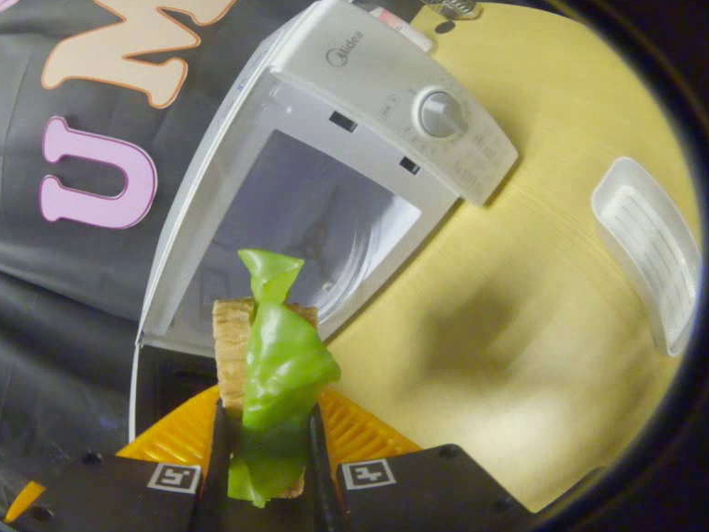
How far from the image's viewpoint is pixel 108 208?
456 millimetres

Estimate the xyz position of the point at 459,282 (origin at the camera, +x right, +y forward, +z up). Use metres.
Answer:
(0.115, 0.302, -0.019)

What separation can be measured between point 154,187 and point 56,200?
0.26 metres

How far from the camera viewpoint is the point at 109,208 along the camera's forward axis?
0.46 meters

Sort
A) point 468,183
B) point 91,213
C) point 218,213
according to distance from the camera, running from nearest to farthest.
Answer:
point 218,213 < point 468,183 < point 91,213

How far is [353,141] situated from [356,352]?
287 mm

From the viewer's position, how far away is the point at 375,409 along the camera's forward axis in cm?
31.4

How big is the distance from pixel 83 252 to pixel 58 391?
56.3 cm

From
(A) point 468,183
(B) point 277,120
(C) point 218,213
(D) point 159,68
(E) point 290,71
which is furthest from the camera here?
(D) point 159,68

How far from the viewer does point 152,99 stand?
352mm

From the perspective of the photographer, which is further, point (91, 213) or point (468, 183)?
point (91, 213)

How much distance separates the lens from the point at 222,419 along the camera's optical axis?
0.09 meters

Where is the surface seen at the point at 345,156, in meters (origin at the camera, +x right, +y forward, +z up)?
(-0.003, 0.227, 0.101)

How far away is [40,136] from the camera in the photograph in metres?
0.26

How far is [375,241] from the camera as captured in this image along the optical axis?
0.35 m

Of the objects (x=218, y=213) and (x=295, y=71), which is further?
(x=218, y=213)

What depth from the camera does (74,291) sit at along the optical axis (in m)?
0.49

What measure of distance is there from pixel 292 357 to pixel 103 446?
955 millimetres

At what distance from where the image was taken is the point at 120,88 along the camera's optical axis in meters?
0.30

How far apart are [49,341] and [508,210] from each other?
3.503 feet

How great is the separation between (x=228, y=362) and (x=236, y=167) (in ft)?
0.52

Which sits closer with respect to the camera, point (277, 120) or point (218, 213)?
point (277, 120)

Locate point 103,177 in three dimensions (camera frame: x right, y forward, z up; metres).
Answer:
(-0.496, 0.405, 0.219)
